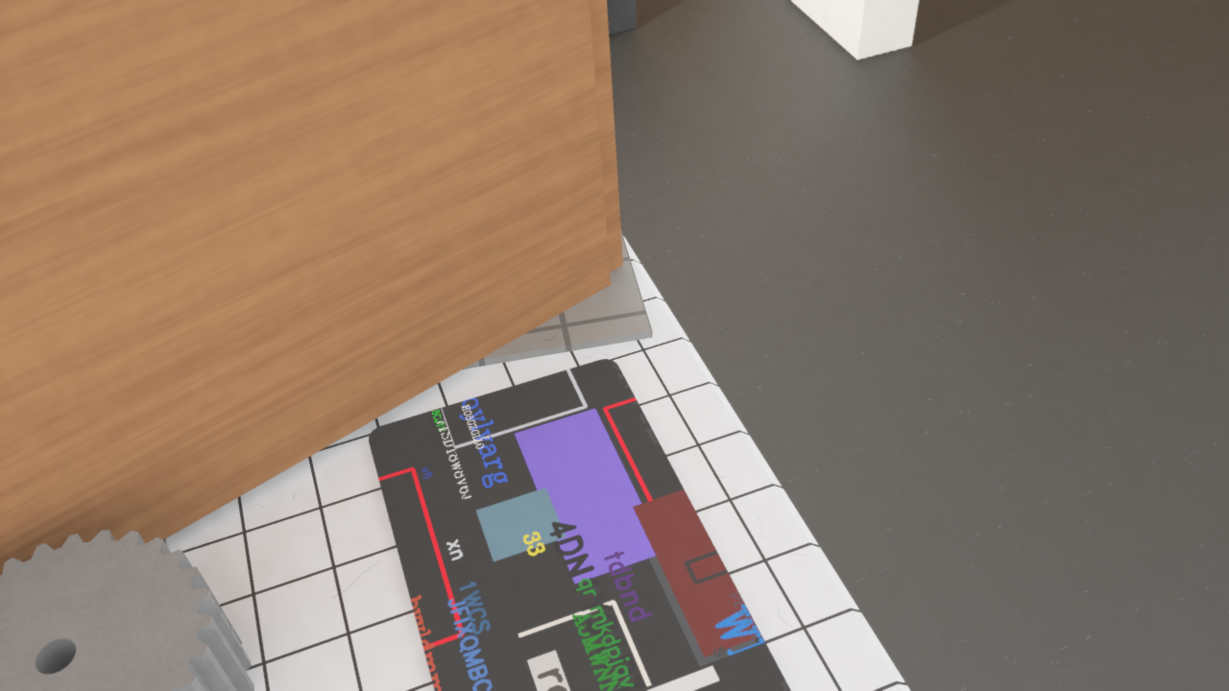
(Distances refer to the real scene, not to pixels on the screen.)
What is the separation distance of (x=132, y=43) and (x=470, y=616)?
0.344 feet

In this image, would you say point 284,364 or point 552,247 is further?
point 552,247

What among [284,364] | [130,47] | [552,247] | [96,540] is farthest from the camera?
[552,247]

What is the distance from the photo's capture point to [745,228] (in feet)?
5.700

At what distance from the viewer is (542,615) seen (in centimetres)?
18.0

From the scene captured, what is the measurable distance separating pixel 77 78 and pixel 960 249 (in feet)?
5.444

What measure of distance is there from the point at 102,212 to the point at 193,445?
5.1 centimetres

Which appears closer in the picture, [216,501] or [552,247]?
[216,501]

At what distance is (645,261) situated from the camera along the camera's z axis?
1692mm

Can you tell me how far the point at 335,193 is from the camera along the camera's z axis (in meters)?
0.177

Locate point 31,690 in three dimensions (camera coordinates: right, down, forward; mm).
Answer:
(-85, 50, 151)

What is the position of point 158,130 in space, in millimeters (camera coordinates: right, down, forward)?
(-66, -31, 152)

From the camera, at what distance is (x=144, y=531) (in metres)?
0.190

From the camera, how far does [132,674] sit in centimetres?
15.2

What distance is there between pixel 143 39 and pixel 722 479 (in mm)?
123

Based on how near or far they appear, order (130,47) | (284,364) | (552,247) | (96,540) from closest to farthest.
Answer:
(130,47) < (96,540) < (284,364) < (552,247)

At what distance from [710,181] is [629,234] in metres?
0.200

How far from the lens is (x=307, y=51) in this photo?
0.525ft

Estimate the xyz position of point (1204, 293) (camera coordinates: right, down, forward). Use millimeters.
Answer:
(890, -79, 1569)

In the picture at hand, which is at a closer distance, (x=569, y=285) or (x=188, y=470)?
(x=188, y=470)

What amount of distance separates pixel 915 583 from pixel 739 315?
50.8cm

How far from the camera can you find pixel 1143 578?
1.232 metres

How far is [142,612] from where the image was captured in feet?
0.524
